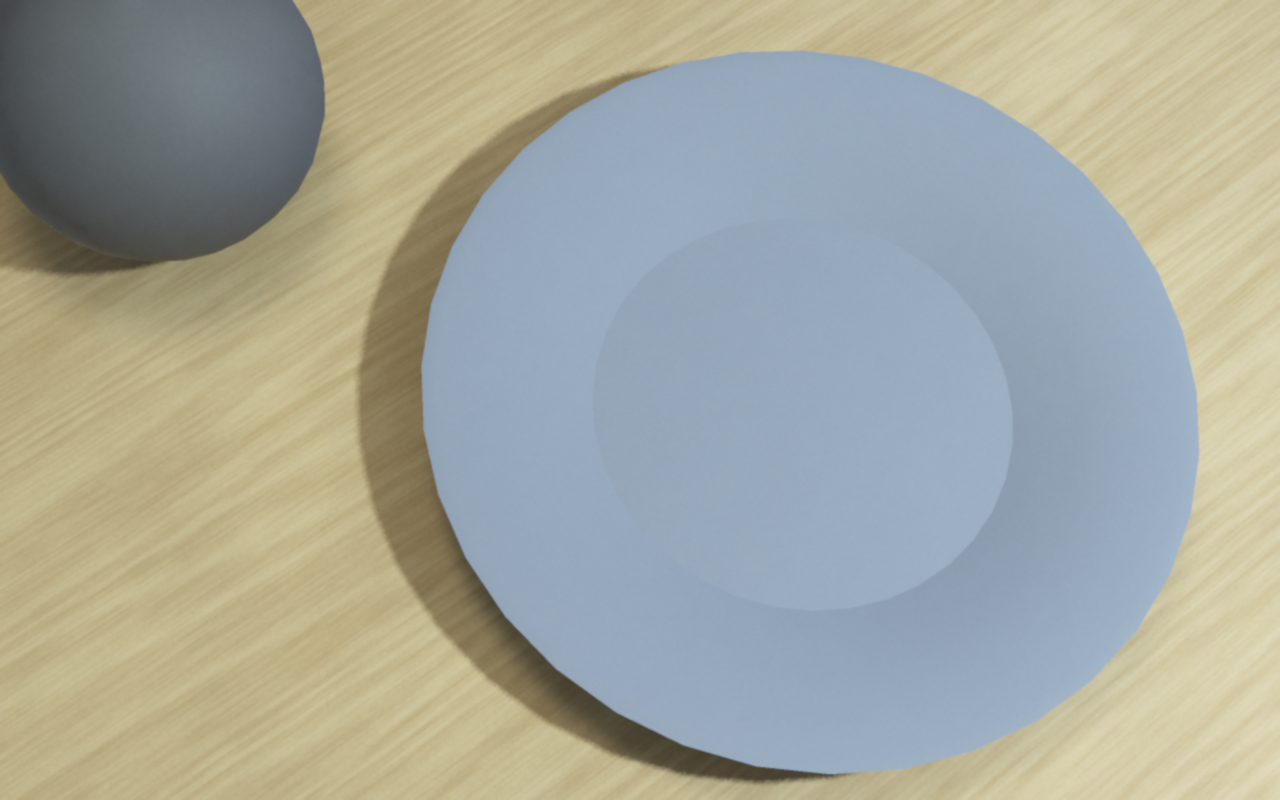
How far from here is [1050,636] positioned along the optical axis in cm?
31.9

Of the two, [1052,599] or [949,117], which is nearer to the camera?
[1052,599]

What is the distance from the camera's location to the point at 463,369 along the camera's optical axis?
1.084 feet

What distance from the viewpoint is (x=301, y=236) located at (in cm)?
35.7

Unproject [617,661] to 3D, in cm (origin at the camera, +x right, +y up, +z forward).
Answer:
(-0.4, -4.9, 31.0)

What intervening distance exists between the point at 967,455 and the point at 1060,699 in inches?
2.22

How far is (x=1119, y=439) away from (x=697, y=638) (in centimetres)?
9.7

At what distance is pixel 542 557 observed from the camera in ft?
1.045

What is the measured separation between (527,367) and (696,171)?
5.9cm

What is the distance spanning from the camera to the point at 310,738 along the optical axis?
316 mm

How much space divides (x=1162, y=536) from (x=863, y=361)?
0.070 metres

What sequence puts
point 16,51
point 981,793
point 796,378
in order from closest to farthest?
point 16,51, point 981,793, point 796,378

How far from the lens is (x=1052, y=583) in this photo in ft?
1.069

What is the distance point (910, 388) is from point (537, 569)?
9.0 centimetres

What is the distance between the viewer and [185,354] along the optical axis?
34.4cm

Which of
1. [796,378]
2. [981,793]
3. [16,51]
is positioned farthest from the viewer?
[796,378]

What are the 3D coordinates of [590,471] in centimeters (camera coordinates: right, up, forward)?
(-1.0, -1.4, 33.4)

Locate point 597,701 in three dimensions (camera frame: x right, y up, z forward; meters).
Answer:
(-0.008, -0.059, 0.322)

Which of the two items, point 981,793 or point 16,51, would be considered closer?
point 16,51

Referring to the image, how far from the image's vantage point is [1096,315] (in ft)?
1.143

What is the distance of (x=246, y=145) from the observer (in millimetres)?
309

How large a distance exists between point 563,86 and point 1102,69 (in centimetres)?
12.7
